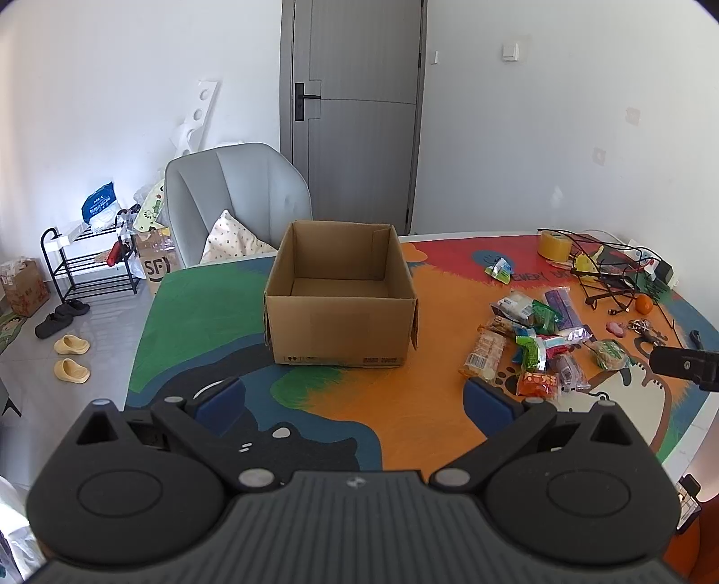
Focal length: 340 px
Looking at this photo, what's the depth of the spot at 137,521? A rough figure will do. Say it as you would aloud. four centimetres
Looking at this photo, what's the depth of the spot at 527,444? A rough figure will do. Say it as you would aloud. seven centimetres
Looking at this photo, what's the depth of the spot at 521,206? A rough figure will do. Say it as you would aloud. one hundred seventeen centimetres
Looking at this photo, what's the depth of the spot at 279,441? A rough figure will do. Say it as you would aloud. twenty-eight centimetres
Looking at this photo, what's the depth of the spot at 568,431? A rough figure will do. Say it as you would aloud. eight centimetres
Looking at this photo, what's the depth of the spot at 174,371? A rough figure will do. Say it as you would aloud. thirty-four centimetres
